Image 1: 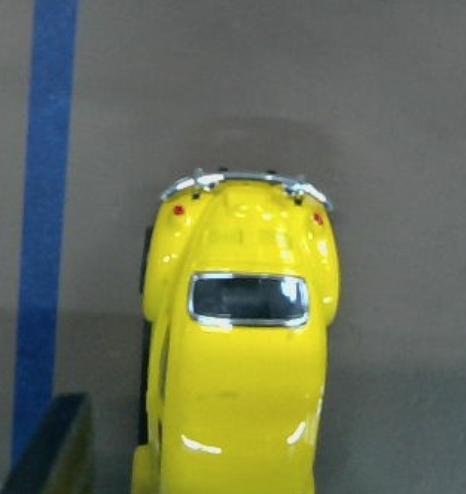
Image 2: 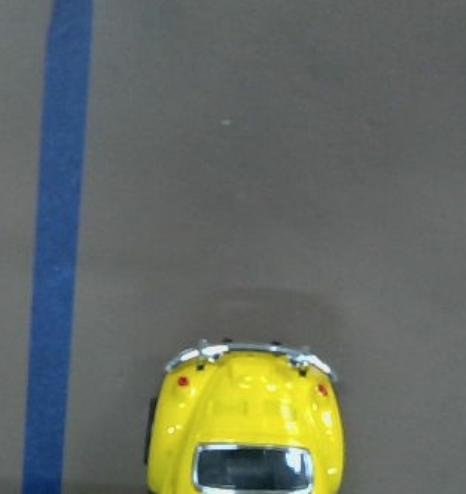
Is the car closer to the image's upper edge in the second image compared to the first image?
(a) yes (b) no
b

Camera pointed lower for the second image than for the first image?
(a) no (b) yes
a

